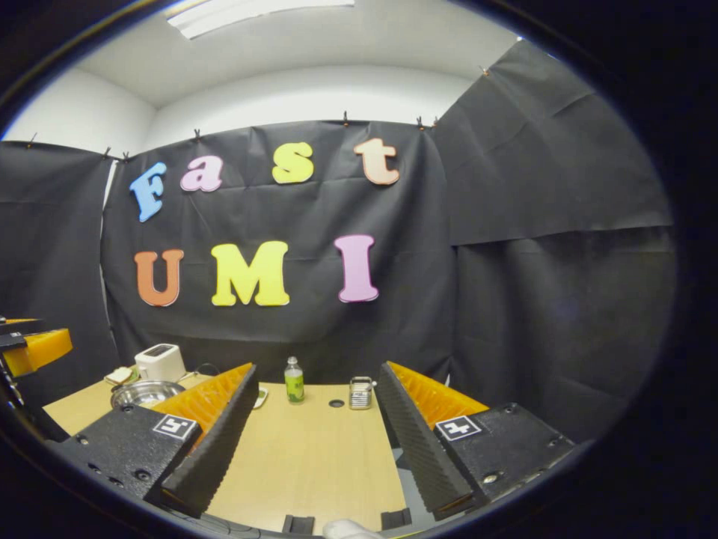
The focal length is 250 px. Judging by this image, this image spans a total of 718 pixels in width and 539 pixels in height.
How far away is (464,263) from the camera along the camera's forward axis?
976 mm

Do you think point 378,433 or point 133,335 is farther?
point 133,335

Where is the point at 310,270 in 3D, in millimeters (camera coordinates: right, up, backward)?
(-208, -5, -1011)

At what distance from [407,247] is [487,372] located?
2.249 feet

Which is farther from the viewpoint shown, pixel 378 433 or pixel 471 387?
pixel 471 387

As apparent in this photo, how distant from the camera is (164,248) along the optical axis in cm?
87.5

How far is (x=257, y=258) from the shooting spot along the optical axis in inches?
39.04

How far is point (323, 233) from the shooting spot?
3.375 ft

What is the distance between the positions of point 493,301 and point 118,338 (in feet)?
5.99

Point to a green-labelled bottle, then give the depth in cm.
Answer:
[294,381], 69.2 cm

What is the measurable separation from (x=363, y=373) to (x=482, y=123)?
1.32 metres

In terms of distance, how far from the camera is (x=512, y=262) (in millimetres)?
690

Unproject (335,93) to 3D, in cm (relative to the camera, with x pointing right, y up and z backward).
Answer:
(-7.9, 123.6, -111.2)

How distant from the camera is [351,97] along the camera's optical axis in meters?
1.11

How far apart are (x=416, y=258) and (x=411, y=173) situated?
0.45 meters

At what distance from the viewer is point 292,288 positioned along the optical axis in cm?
99.8

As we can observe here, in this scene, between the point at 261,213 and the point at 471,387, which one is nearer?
the point at 471,387

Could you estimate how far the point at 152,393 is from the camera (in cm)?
43.9
